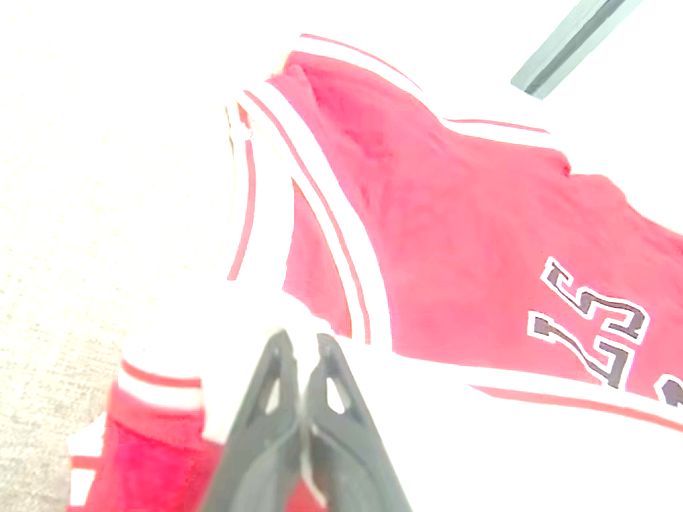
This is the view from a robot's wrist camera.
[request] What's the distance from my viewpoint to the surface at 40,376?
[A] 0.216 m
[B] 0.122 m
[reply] B
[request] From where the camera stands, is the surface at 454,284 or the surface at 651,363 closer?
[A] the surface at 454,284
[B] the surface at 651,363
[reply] A
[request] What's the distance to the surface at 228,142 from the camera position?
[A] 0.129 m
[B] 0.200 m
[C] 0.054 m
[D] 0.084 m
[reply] B
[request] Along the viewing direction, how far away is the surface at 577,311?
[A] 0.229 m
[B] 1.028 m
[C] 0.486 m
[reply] A
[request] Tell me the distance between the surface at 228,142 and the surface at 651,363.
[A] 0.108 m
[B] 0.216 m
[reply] B
